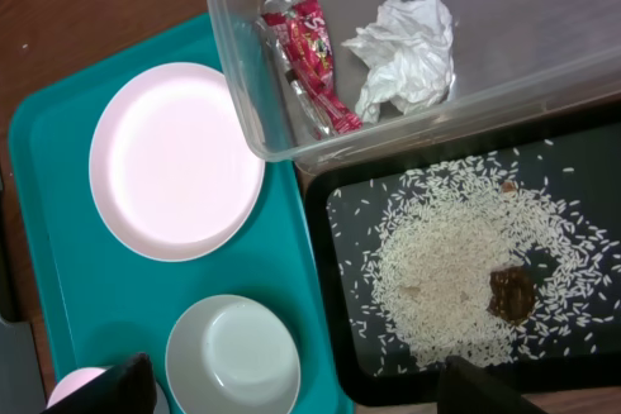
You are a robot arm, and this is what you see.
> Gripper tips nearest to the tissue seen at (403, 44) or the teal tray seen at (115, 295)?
tissue
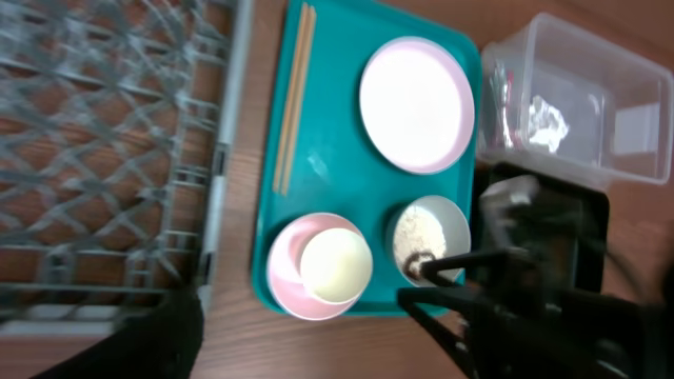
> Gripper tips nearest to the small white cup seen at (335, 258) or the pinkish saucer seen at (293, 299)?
small white cup
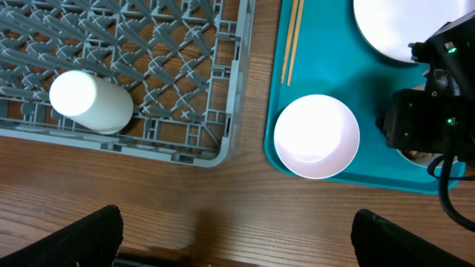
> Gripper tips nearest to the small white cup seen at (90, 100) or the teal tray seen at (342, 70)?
small white cup
